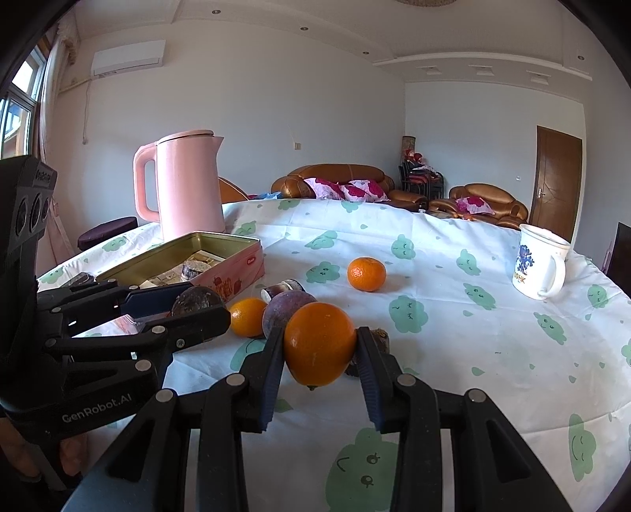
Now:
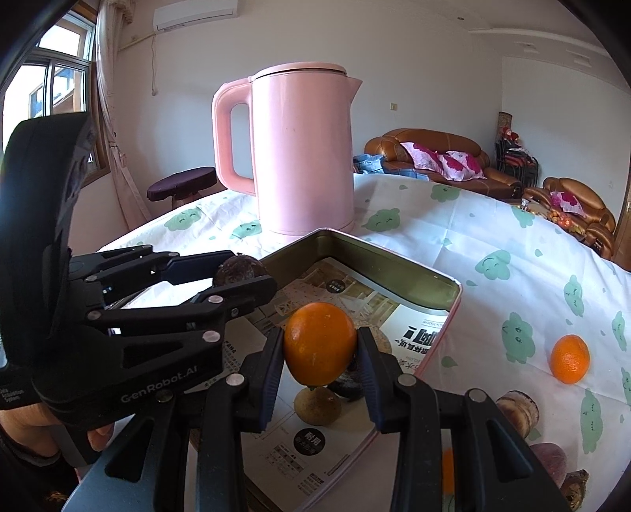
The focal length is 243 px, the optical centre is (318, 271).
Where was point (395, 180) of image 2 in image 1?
[254, 202]
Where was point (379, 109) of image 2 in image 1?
[284, 150]
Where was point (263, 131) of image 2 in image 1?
[162, 178]
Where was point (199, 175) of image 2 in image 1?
[122, 225]
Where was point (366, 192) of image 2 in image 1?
[235, 214]
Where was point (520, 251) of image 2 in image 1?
[346, 228]
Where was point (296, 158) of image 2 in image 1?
[181, 193]
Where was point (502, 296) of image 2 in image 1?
[319, 256]
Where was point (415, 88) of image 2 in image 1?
[318, 125]
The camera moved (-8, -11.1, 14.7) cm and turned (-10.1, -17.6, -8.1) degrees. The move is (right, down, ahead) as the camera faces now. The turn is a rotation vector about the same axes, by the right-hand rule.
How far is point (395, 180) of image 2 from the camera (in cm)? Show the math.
Same point in image 1: (254, 202)
Lens distortion: too large to triangulate
Depth by eye ≈ 36.5 cm
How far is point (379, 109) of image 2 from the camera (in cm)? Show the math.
Same point in image 1: (284, 150)
Lens distortion: too large to triangulate
Depth by eye ≈ 221.7 cm
